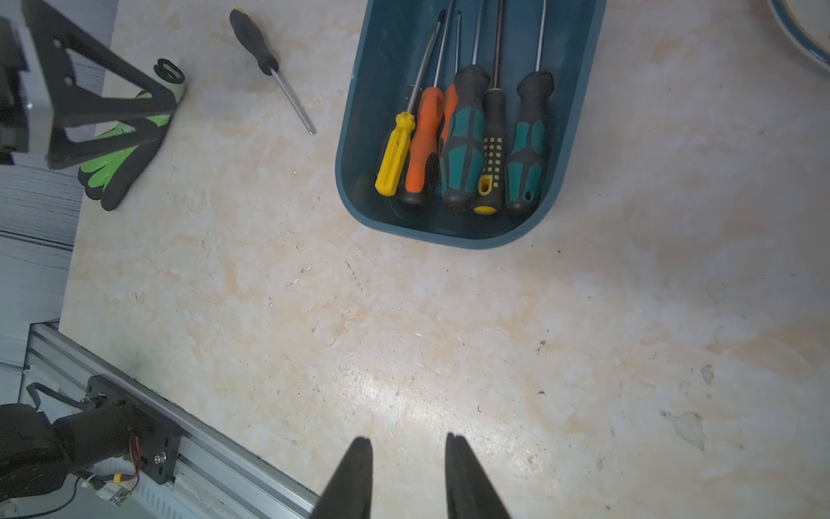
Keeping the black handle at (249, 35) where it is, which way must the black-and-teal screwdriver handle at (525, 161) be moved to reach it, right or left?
left
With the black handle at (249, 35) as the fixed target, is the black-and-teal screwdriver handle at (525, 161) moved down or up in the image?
up
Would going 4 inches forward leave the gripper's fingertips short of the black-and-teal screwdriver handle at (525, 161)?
Yes.
